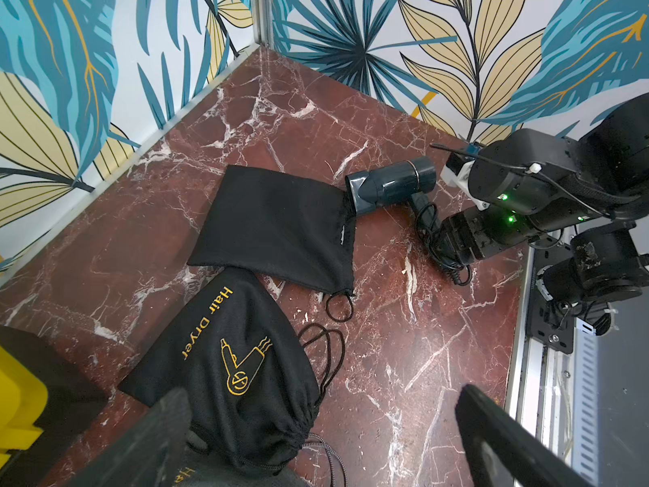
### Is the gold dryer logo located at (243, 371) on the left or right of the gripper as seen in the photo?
left

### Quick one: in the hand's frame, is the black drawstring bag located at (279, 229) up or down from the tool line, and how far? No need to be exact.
9 cm down

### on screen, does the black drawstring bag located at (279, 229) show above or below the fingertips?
above

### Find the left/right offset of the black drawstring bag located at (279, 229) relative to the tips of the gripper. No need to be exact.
7 cm to the left

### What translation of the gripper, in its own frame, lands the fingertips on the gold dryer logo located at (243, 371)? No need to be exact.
9 cm to the left / 19 cm down / 16 cm forward

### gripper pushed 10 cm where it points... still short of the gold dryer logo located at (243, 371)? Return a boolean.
true

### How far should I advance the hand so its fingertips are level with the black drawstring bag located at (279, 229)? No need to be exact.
34 cm

